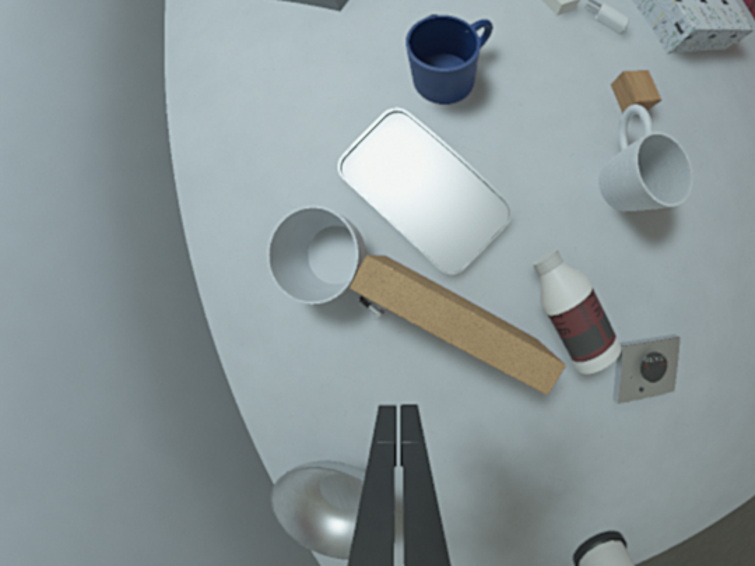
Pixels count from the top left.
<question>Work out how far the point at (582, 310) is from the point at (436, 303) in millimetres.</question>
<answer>About 147 mm</answer>
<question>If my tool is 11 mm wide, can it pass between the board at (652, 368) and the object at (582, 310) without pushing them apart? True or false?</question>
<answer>True</answer>
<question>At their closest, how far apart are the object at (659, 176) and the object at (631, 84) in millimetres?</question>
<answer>About 23 mm</answer>
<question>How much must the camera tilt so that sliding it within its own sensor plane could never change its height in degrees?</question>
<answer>About 11°</answer>
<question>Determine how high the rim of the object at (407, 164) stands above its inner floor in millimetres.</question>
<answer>About 11 mm</answer>
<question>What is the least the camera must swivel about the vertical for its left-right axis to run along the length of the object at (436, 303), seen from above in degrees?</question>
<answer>About 28°</answer>
